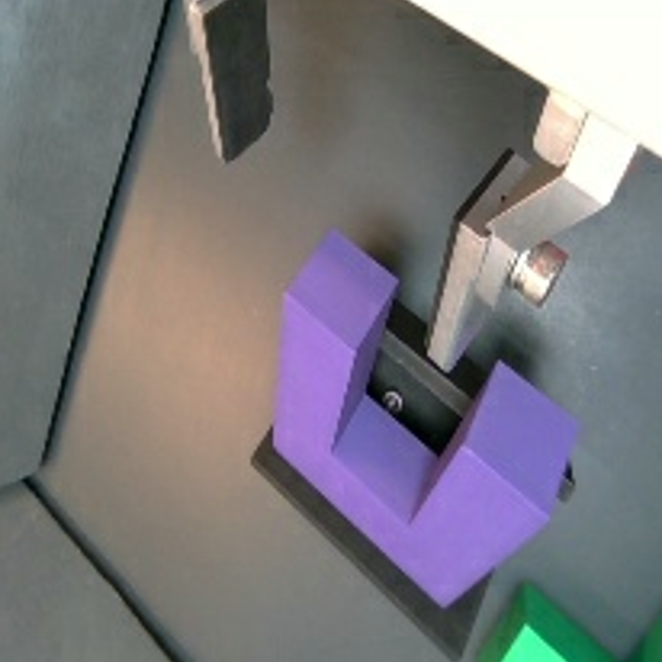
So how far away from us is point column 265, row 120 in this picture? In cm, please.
16.8 cm.
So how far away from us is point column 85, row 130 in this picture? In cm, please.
28.3 cm.
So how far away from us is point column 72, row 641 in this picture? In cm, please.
32.5 cm.
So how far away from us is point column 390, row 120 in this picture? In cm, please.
24.7 cm.
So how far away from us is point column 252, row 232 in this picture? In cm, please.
28.0 cm.
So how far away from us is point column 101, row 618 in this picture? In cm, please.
33.2 cm.
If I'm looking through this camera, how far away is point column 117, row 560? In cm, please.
34.4 cm.
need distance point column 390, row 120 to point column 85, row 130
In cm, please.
17.6 cm.
